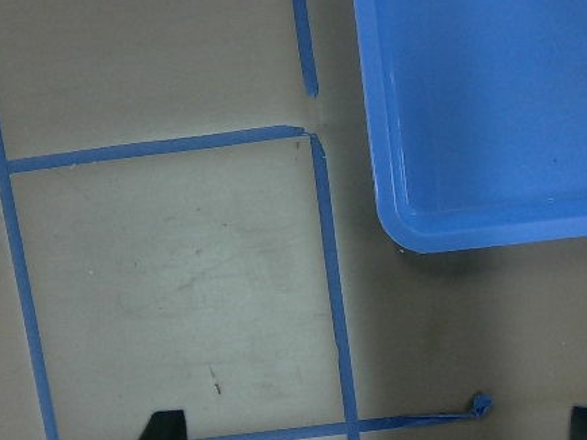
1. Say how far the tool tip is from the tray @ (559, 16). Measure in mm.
about 379 millimetres
